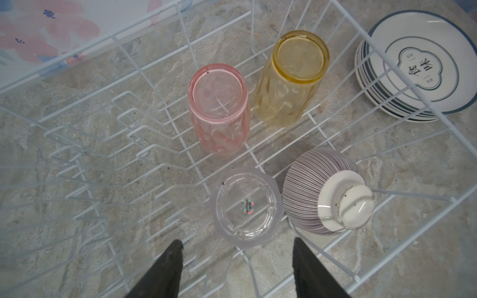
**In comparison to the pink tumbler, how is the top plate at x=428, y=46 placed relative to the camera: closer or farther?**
farther

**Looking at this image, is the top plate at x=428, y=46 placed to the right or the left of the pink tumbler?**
right

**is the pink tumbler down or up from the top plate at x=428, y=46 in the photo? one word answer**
down

